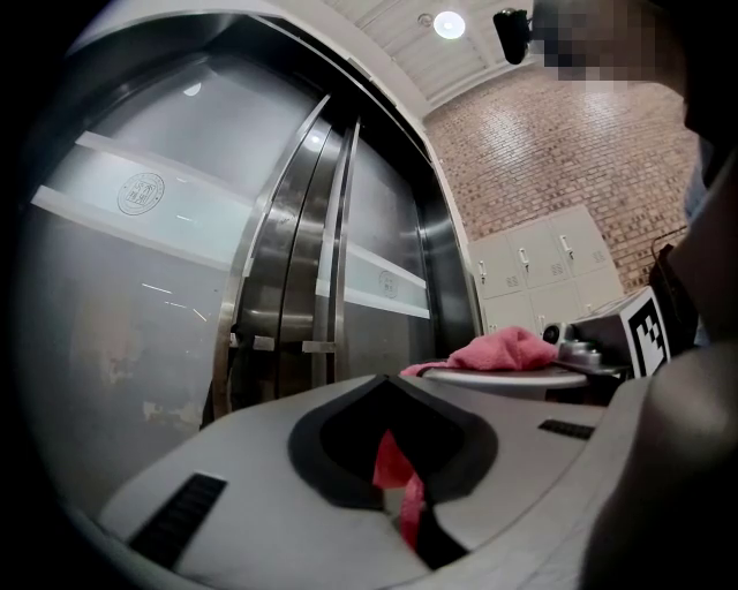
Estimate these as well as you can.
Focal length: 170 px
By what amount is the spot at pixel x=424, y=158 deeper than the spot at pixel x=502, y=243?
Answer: 19.6 centimetres
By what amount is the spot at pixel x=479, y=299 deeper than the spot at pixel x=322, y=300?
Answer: 54.5 centimetres
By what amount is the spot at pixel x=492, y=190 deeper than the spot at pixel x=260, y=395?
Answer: 117.5 centimetres
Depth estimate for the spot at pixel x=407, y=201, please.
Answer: 118.6 centimetres
